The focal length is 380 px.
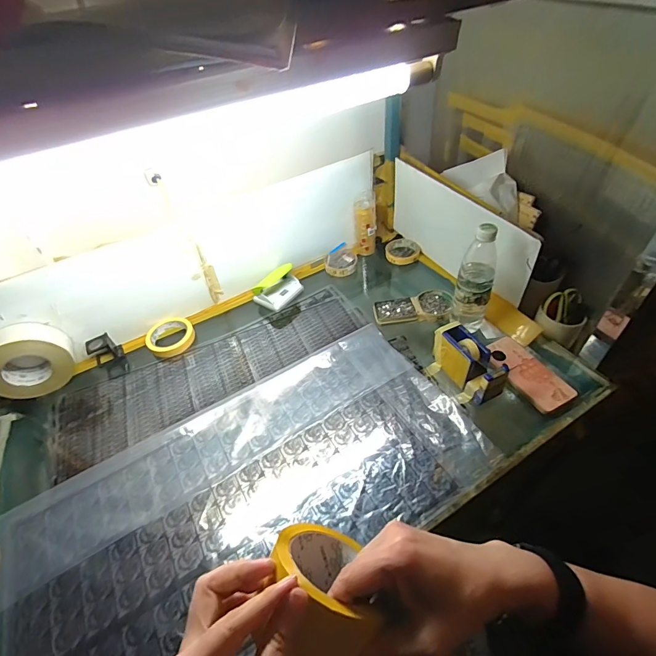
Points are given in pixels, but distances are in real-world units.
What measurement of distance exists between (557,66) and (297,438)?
30.15 inches

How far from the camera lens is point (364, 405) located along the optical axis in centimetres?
67.5

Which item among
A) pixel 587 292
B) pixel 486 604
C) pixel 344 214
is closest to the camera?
pixel 486 604

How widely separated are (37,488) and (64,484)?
10.81 inches

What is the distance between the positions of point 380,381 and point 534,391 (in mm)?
264

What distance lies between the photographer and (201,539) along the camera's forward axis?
54.1 cm

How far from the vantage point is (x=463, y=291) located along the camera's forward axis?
71.1 centimetres

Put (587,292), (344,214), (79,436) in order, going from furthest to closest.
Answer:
(344,214) > (587,292) > (79,436)

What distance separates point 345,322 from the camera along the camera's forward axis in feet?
2.698

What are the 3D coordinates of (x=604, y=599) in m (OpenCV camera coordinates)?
(0.194, 0.191, 0.266)

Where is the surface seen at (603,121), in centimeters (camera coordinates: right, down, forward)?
(43.4, -32.5, 59.5)

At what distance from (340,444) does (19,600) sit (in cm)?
48.5

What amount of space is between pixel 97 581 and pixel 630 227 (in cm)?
97.0

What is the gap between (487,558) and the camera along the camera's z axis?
0.268 m

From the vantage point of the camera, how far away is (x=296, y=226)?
1.000 m

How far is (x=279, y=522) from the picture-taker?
0.548 meters

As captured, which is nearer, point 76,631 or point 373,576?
point 373,576

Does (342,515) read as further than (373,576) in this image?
Yes

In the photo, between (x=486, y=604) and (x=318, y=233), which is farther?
(x=318, y=233)

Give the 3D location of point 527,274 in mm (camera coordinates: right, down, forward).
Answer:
(376, -100, 712)

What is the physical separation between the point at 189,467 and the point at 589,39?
0.903 meters

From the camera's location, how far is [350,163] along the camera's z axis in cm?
93.3

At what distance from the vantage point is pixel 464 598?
240 millimetres
